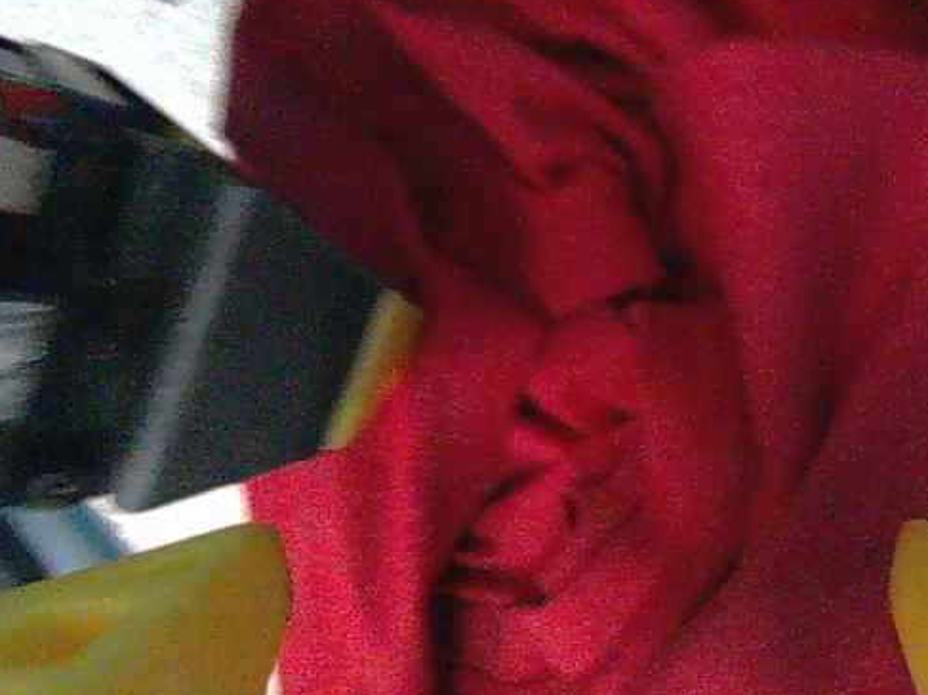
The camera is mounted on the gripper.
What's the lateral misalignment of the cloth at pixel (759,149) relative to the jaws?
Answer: 3.4 centimeters to the right
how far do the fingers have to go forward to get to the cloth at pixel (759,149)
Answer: 7.5 centimeters
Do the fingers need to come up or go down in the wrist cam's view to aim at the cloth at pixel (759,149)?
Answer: up
